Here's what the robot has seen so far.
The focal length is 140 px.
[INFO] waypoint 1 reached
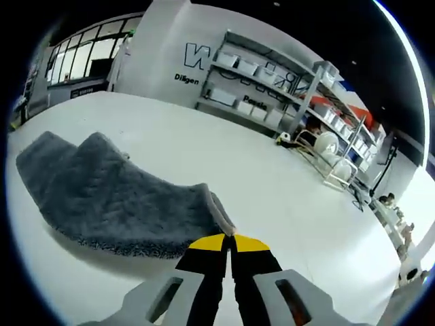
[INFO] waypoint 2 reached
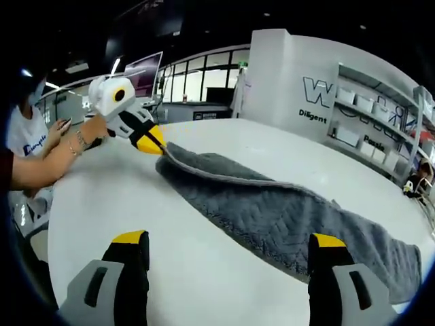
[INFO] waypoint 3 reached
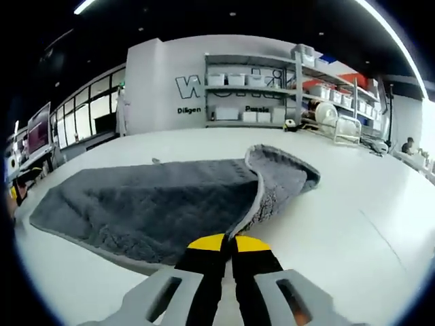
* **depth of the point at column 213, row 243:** 95 millimetres
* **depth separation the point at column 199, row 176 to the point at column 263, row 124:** 1948 millimetres
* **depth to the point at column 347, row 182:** 250 millimetres
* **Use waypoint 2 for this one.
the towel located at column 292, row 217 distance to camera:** 201 millimetres
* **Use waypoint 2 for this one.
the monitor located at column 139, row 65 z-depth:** 482 millimetres
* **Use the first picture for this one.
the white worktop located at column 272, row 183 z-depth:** 409 millimetres
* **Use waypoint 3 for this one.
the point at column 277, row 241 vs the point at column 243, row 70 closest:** the point at column 277, row 241
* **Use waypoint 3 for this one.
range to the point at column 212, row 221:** 169 millimetres
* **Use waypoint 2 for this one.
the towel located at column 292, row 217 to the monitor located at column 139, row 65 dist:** 859 millimetres
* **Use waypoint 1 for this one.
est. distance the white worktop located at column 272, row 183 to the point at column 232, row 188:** 151 millimetres
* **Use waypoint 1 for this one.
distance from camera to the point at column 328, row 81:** 1606 millimetres
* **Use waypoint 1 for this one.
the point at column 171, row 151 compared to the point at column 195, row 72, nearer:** the point at column 171, row 151
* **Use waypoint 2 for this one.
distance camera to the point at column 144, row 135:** 216 millimetres
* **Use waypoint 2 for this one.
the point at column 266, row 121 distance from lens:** 2501 millimetres
